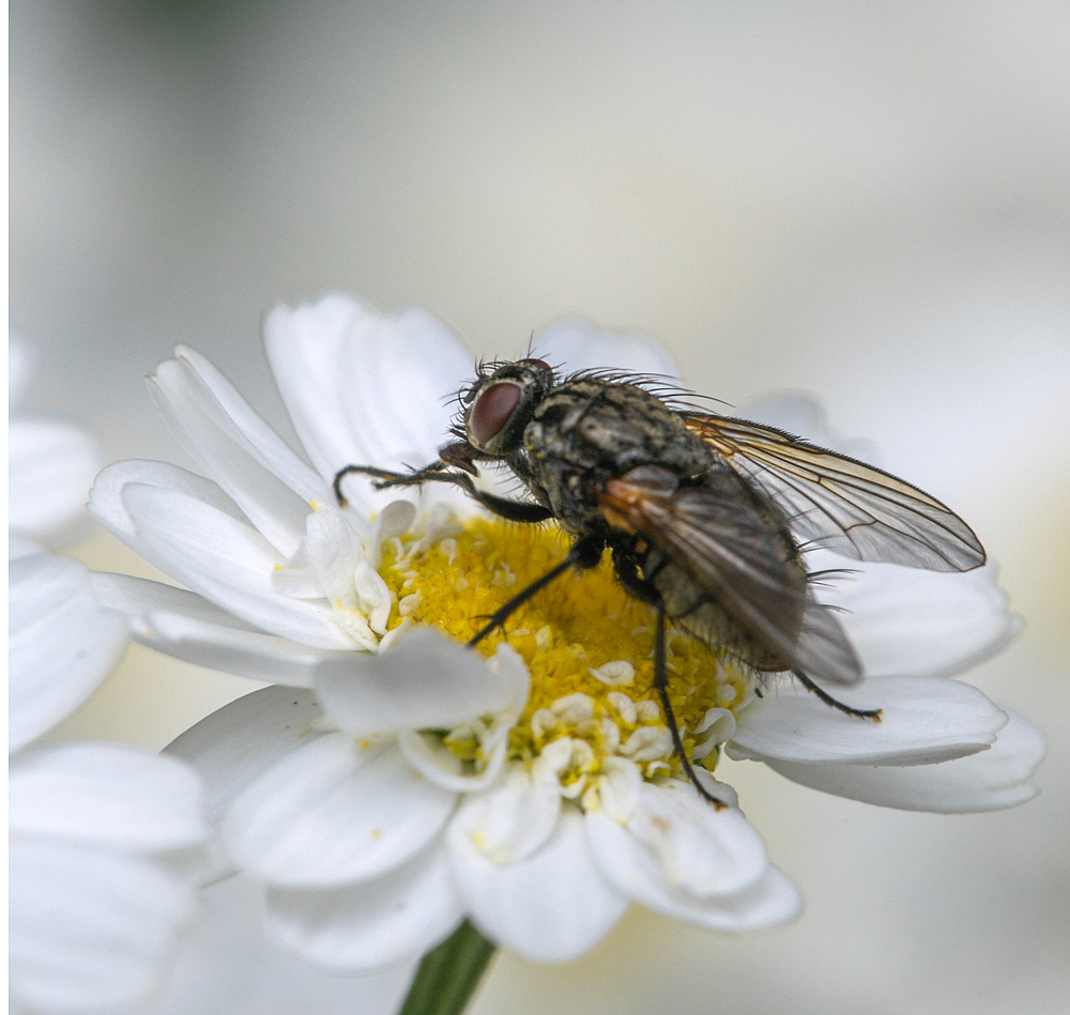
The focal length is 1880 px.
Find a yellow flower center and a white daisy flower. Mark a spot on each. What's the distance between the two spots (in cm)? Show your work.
Yellow flower center: at (566, 649), depth: about 2.9 cm
White daisy flower: at (457, 726), depth: about 2.7 cm
Offset across the image: about 0.2 cm
Depth offset = 2.9 - 2.7 = 0.2 cm
Straight-line distance = sqrt(offset across the image^2 + depth offset^2) = sqrt(0.2^2 + 0.2^2) = 0.3 cm
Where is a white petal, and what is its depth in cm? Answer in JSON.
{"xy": [942, 779], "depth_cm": 3.0}
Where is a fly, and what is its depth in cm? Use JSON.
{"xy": [692, 513], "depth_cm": 2.8}
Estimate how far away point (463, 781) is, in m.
0.026
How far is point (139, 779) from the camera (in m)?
0.025
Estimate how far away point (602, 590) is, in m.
0.031
